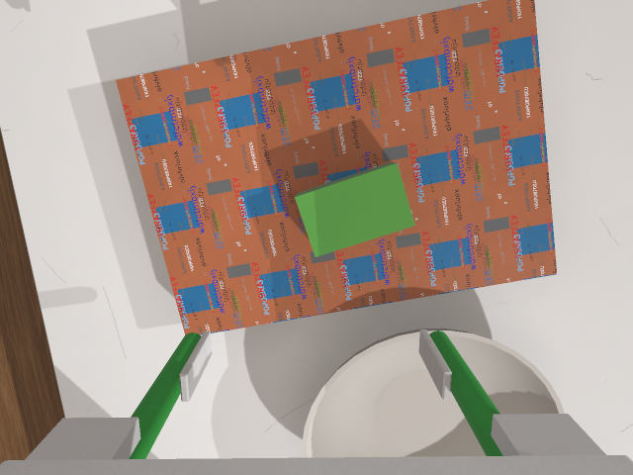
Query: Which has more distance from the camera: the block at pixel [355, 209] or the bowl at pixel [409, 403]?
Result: the bowl
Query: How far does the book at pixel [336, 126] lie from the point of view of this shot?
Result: ~23.8 centimetres
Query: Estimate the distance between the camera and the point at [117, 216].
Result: ~28.0 centimetres
